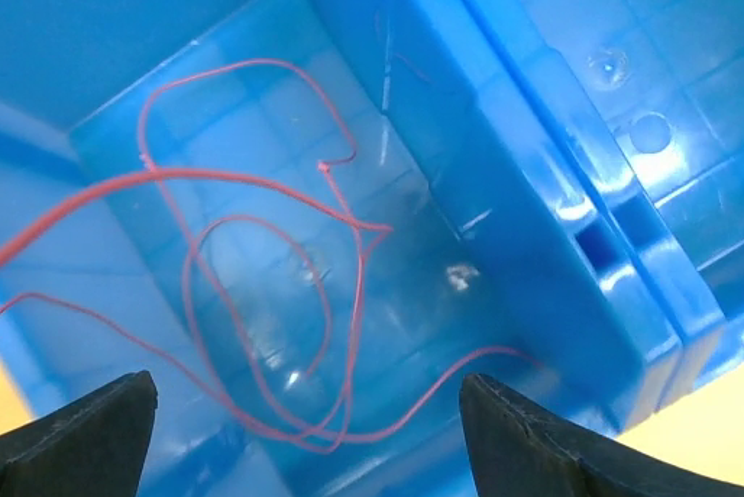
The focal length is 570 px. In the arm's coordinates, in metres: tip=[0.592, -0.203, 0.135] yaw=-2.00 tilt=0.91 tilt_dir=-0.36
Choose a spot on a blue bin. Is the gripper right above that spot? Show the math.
Blue bin: at (571, 128)
Where the gripper would land: (337, 361)
Gap right in the picture ≈ 0.067 m
Gap up in the picture ≈ 0.061 m
Picture right, in the arm's axes = (cos(yaw), sin(yaw)) = (cos(-2.00), sin(-2.00)) = (-0.416, -0.909)
Picture up, in the arm's axes = (-sin(yaw), cos(yaw)) = (0.909, -0.416)
Move = gap right × picture right + gap up × picture up = 0.067 × (-0.416, -0.909) + 0.061 × (0.909, -0.416) = (0.028, -0.086) m
Goal = tip + move = (0.592, -0.203) + (0.028, -0.086) = (0.620, -0.289) m
Length of the move = √(0.028² + (-0.086)²) = 0.090 m
Lined up (within 0.02 m)? 0.090 ≥ 0.02, so no
